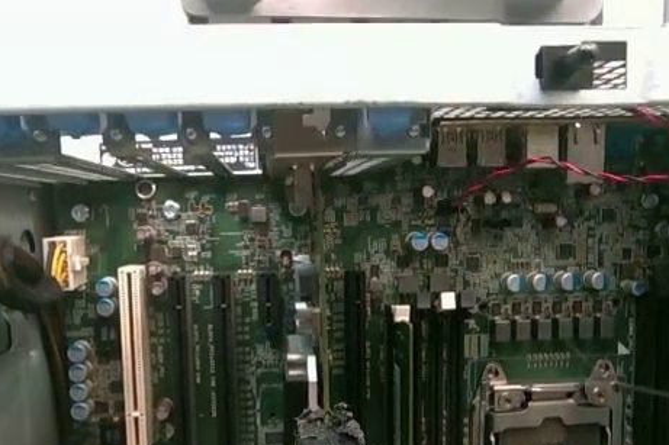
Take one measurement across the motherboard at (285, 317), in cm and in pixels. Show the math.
True span ≈ 27.4 cm
Edges: (67, 312), (636, 327)
Apparent span = √((636 − 67)² + (327 − 312)²) = 569 px
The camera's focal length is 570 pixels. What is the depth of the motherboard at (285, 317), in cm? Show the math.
Depth = focal length × true span ÷ apparent span = 570 × 27.4 ÷ 569 = 27.4 cm
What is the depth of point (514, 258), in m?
0.273
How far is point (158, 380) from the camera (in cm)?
27.0
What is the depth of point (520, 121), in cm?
23.3
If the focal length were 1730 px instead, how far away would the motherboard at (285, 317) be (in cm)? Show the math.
Depth = focal length × true span ÷ apparent span = 1730 × 27.4 ÷ 569 = 83.3 cm
